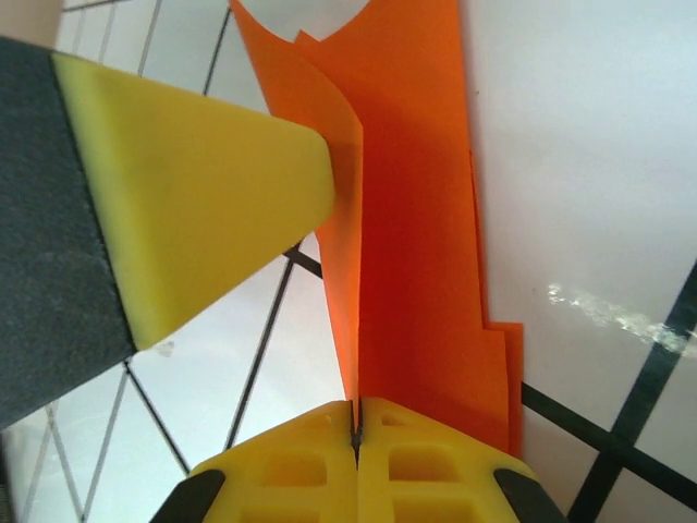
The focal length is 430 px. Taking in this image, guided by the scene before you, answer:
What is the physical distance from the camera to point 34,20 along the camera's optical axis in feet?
1.569

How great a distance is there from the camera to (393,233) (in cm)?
11.0

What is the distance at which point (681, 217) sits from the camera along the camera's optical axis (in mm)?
72

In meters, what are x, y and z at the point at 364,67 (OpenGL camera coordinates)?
(0.005, 0.058, -0.124)

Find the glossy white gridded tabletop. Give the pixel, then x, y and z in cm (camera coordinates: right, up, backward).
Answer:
(610, 311), at (4.8, -0.8, -7.8)

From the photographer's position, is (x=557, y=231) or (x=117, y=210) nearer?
(x=117, y=210)

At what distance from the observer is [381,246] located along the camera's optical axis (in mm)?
112

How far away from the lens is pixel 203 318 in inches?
7.01

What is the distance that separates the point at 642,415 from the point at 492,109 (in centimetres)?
6.9

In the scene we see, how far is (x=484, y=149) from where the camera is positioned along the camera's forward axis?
9.9 centimetres

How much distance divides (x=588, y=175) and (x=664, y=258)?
21 millimetres

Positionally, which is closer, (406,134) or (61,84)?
(61,84)

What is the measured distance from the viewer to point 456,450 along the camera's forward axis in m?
0.068

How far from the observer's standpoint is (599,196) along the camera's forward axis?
3.21 inches

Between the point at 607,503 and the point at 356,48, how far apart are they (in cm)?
12.6

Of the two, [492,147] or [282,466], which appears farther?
[492,147]

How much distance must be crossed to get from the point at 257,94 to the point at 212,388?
0.116 meters

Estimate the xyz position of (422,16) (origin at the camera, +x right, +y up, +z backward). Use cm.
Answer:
(1.9, 6.5, -11.2)

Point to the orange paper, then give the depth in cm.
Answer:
(408, 208), 10.8 cm
